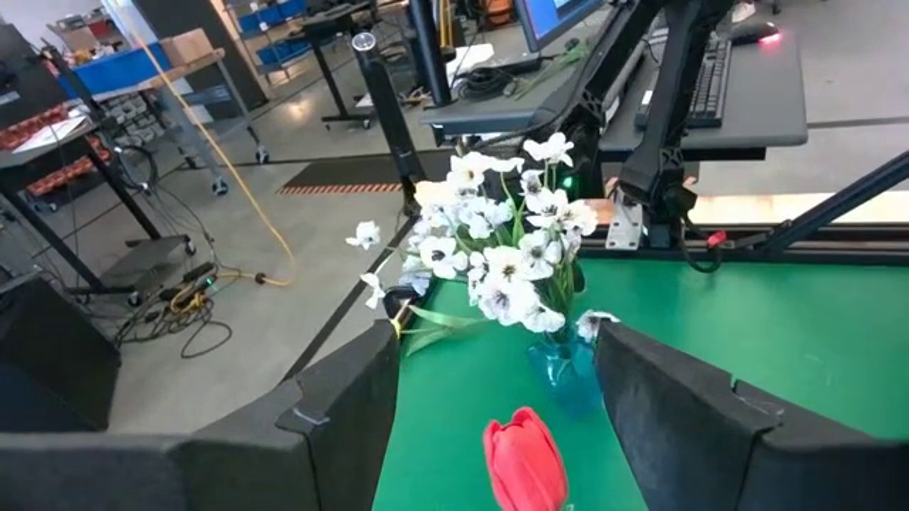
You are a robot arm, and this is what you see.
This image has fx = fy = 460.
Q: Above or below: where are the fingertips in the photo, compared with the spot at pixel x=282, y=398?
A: Above.
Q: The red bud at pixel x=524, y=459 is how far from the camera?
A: 7.5 in.
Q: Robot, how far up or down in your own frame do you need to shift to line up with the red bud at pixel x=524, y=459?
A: 3.5 in down.
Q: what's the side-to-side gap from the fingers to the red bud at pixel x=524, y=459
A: 0.7 in right.
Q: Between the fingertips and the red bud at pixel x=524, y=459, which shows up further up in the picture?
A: The fingertips.
